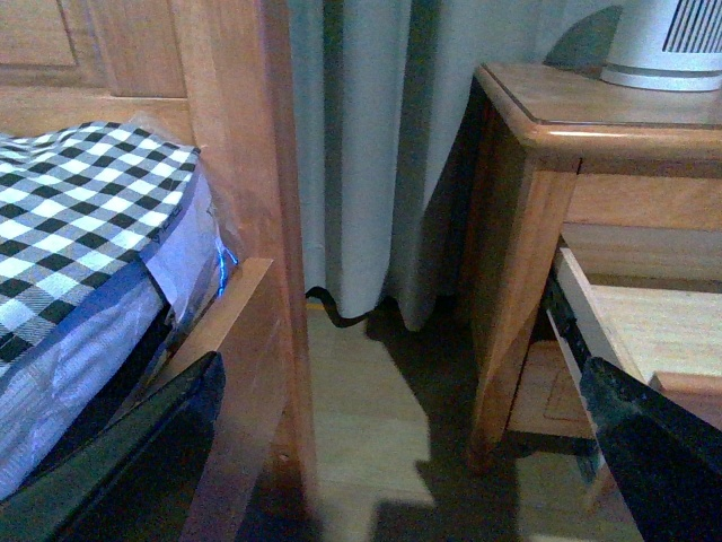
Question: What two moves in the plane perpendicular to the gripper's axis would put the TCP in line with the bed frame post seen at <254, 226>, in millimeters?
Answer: The gripper should go 91 mm left and 71 mm down.

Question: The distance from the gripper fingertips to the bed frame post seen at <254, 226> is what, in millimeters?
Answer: 272 mm, roughly.

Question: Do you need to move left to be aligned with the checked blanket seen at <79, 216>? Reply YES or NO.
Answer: YES.

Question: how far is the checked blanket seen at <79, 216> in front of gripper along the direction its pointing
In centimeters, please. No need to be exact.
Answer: 13 cm forward.

